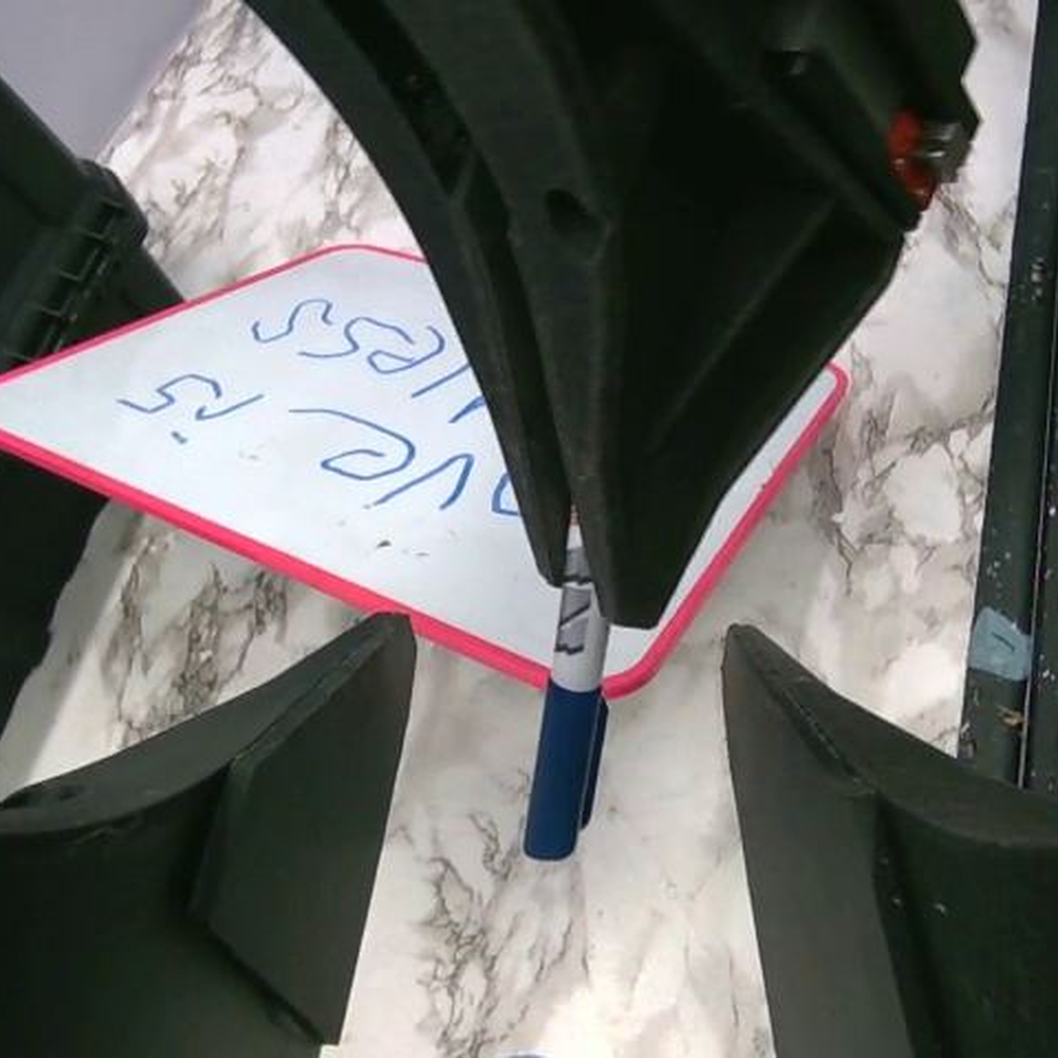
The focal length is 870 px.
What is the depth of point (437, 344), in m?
0.456
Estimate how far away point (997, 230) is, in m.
0.529
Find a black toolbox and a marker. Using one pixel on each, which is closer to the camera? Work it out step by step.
Black toolbox: pixel (18, 258), depth ≈ 45.7 cm
Marker: pixel (576, 706), depth ≈ 16.5 cm
Comparison: 16.5 < 45.7
Answer: marker
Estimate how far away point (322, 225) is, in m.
0.629
